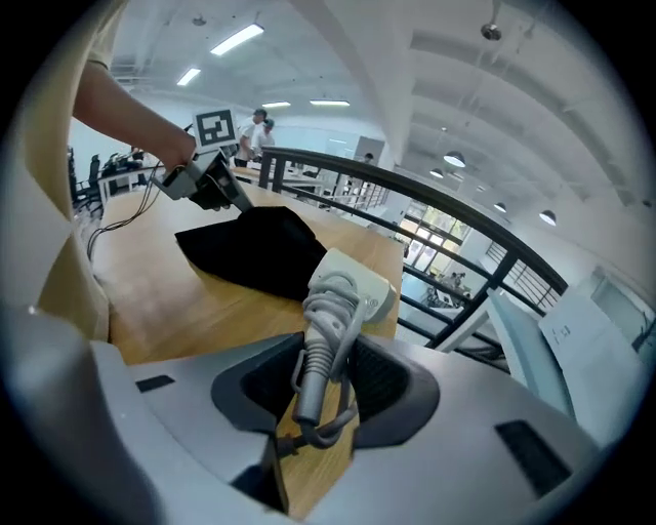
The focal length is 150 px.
- camera to the spot at [451, 161] distance pls
[centimetres] Digits only.
= 262.9
- Is the spot at [310, 126] nearer to the camera than the spot at [195, 162], or the other way round?
= spot at [195, 162]
- Taking the spot at [286, 306] as the reference, how far behind it is the spot at [438, 338] in depth? [centimetres] Digits only.
= 61.1
- Does the spot at [206, 180] sit beyond the 13 centimeters mark from the camera? Reply YES or NO.
= YES
- Please report the distance between the lens and the spot at [277, 183]. [centimetres] Digits only.
= 93.8
